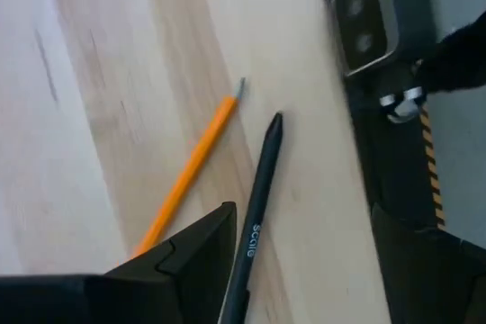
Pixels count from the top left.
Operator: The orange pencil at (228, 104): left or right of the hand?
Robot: Left
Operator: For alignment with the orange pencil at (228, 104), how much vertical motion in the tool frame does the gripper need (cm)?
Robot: Up by 3.2 cm
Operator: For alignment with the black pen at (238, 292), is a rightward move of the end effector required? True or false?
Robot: False
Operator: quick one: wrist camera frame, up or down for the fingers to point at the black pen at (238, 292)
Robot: Down
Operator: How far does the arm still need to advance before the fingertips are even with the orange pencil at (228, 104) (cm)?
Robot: 6.1 cm
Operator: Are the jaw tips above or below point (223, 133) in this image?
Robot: Below
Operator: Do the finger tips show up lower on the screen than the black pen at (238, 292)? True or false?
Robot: False
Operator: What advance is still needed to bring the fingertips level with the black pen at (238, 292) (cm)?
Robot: 3.1 cm
